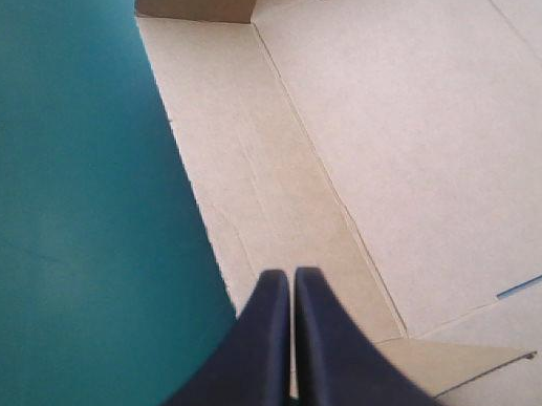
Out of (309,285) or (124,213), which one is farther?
(124,213)

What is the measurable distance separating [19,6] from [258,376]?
478mm

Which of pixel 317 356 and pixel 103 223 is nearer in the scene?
pixel 317 356

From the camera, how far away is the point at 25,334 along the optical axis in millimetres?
331

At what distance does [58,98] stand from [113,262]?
0.152 meters

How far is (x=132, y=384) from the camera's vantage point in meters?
0.311

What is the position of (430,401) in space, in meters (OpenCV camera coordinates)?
(0.021, 0.026, 0.070)

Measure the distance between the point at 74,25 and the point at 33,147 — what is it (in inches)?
4.56

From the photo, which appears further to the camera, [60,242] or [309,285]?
[60,242]

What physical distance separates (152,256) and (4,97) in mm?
192

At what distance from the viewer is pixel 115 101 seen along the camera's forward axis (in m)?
0.400

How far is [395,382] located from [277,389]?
17 millimetres

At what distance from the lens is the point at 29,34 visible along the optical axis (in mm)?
439

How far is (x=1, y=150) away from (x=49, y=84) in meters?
0.064

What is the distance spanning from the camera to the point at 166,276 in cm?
33.4

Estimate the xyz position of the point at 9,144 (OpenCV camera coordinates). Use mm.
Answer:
(-196, -45, 397)

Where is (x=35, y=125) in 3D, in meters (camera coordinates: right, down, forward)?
(-0.180, -0.060, 0.402)

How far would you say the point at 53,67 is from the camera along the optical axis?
42.1 cm

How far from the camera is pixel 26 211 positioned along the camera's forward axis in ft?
1.217

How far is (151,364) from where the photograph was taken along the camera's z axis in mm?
318

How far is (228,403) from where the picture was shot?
0.228ft
